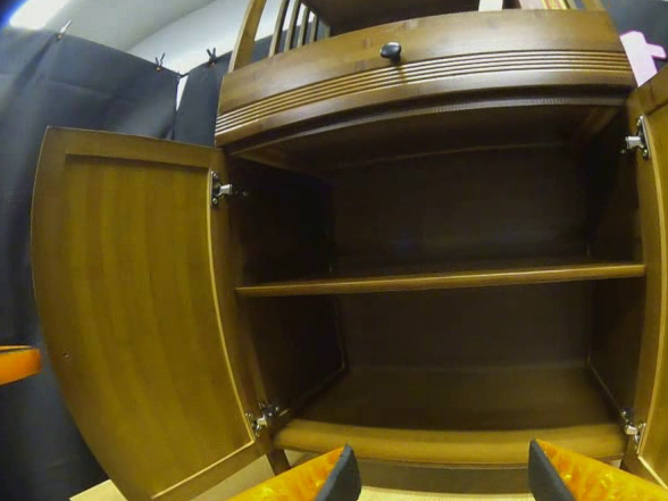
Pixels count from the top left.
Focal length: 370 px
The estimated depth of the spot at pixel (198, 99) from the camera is 1220 millimetres.
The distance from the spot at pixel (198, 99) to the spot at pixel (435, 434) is 1409 millimetres.
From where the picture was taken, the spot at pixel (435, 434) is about 475 millimetres away.
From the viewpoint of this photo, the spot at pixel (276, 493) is 104 millimetres away.
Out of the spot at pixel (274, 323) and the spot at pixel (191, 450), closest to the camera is the spot at pixel (191, 450).
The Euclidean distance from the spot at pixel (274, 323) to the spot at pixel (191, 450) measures 291 millimetres.
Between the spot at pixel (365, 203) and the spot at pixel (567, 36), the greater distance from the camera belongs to the spot at pixel (365, 203).
